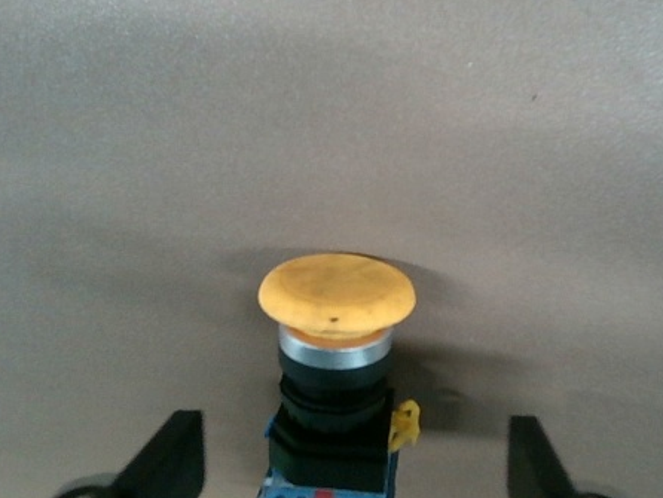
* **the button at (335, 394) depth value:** 14.5 centimeters.
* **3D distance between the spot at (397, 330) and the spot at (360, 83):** 7.0 centimeters.
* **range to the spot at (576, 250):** 15.1 centimeters.
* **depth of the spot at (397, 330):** 16.7 centimeters.
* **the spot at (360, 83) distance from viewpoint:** 14.8 centimeters.
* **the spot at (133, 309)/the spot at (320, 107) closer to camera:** The spot at (320, 107).
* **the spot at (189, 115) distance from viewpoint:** 15.9 centimeters.
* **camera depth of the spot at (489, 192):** 15.0 centimeters.
